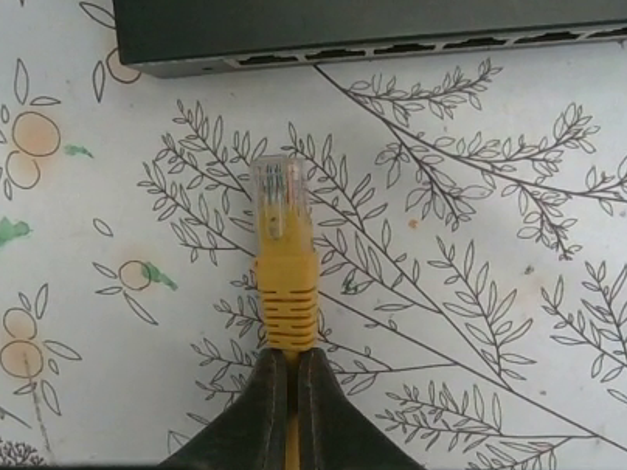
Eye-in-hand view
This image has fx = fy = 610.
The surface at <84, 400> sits 6 inches from the camera.
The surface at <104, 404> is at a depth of 6 inches.
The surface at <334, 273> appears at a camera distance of 6 inches.
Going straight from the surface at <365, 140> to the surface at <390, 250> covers 1 inch.
